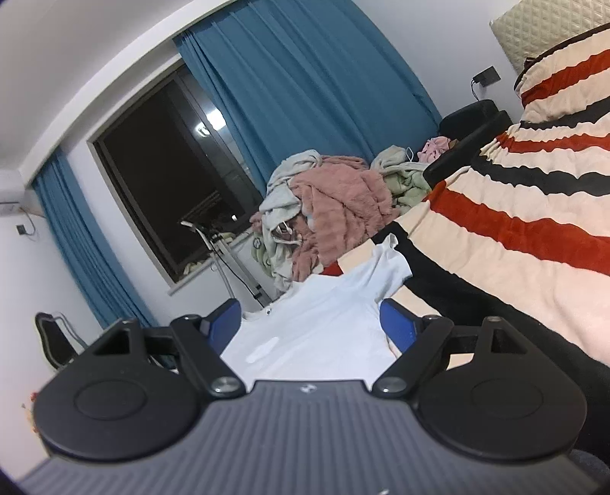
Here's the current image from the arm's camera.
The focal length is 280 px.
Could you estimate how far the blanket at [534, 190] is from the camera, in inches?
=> about 18.6 in
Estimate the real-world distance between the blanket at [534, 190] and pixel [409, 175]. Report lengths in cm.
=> about 98.3 cm
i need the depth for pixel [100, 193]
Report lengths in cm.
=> about 180.1 cm
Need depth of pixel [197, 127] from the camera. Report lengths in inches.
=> about 76.0 in
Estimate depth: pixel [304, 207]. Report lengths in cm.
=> about 141.6 cm
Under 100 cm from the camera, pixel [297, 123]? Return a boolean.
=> false
